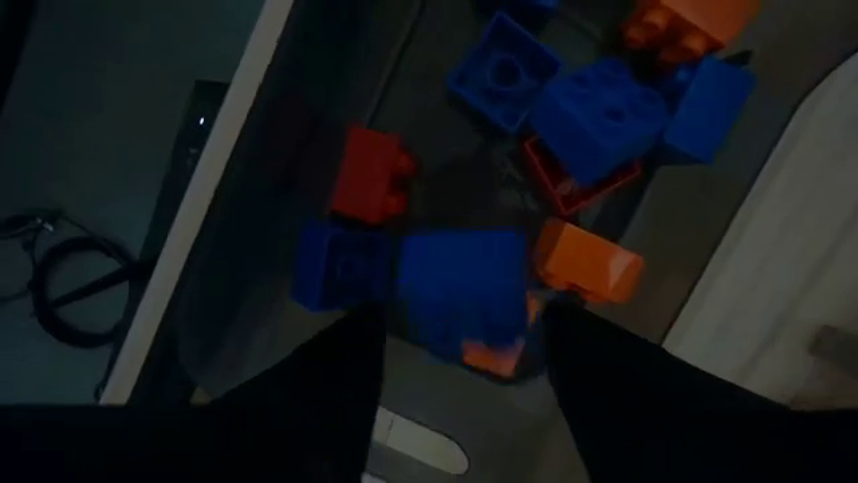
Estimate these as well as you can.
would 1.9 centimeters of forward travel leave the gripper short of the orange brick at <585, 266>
Yes.
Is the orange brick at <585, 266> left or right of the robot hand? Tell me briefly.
The orange brick at <585, 266> lies to the gripper's right.
